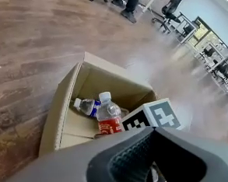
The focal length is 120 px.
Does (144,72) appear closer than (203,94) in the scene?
Yes

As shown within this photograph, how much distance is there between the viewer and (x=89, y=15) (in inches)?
39.57

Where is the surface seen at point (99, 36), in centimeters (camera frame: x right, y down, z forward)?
(-13.2, -42.2, 88.5)

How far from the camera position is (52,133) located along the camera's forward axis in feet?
0.819

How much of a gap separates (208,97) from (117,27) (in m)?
1.686

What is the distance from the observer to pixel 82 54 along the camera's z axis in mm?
677

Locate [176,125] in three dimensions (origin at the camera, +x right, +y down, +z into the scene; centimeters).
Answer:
(10.1, 6.2, 17.7)

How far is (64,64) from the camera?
1.908 ft

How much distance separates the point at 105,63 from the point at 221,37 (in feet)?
16.437

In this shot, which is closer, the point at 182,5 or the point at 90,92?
the point at 90,92

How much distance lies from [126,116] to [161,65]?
114.8cm

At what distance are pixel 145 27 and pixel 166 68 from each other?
1.050 meters

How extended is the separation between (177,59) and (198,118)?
1.195 metres

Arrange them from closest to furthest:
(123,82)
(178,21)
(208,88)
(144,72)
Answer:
(123,82)
(144,72)
(208,88)
(178,21)

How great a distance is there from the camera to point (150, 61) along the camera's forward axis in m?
1.107

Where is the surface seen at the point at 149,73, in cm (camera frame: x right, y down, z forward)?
(29.8, -14.5, 95.6)

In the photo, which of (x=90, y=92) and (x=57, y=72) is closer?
(x=90, y=92)

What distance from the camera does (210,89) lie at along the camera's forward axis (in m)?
1.862

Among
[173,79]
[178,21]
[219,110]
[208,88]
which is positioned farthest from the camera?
[178,21]

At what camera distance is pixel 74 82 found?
30.9 centimetres

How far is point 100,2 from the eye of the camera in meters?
1.377

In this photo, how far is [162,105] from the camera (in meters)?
0.190

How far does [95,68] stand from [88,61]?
3.2 centimetres
